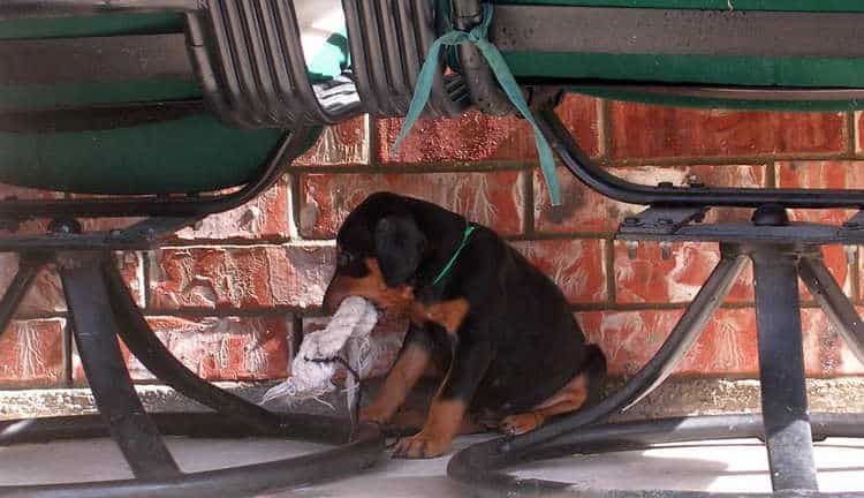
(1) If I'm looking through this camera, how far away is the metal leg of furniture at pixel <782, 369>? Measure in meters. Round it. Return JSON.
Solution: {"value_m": 1.29}
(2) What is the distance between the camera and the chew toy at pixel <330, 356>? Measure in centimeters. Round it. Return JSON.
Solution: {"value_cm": 161}
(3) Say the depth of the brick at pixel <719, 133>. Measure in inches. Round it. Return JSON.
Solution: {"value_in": 68}
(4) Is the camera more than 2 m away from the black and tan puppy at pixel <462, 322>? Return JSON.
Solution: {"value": false}
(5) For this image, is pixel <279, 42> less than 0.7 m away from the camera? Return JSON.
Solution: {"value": false}
